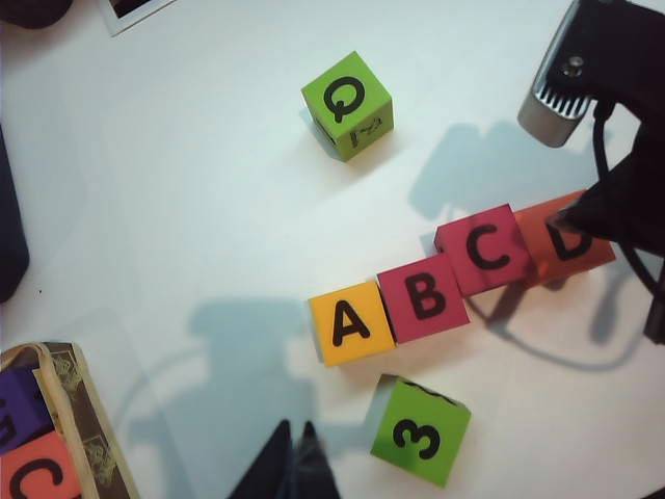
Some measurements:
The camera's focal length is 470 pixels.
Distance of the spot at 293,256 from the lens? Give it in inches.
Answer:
Around 15.5 in.
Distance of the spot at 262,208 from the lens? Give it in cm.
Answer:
It's roughly 40.6 cm from the lens.
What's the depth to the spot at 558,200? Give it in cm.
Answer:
Around 32.0 cm.
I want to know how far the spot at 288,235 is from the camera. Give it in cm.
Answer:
It's roughly 39.8 cm from the lens.
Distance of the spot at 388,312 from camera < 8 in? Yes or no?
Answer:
no
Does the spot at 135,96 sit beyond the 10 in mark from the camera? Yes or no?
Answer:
yes
